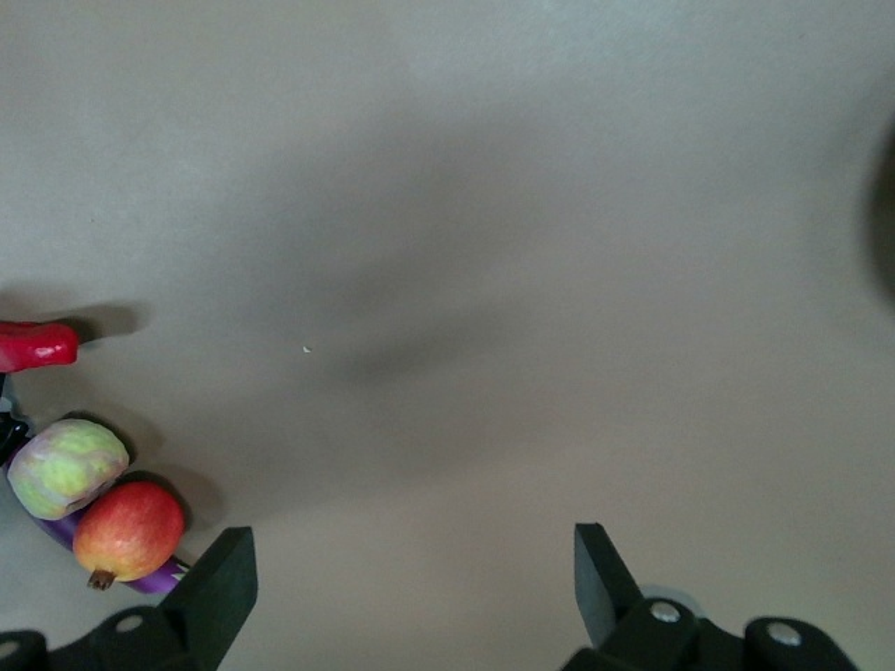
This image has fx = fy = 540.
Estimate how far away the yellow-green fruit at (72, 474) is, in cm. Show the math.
Actual size ≈ 6.7 cm
Edge pixels: (42, 432), (91, 500)
Size in pixels = √((91 - 42)² + (500 - 432)²) = 84 px
Depth = focal length × actual size / size in pixels = 540 × 6.7 / 84 = 43.1 cm
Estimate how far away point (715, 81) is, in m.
0.31
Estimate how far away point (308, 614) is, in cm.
54.6
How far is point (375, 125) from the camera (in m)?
0.33
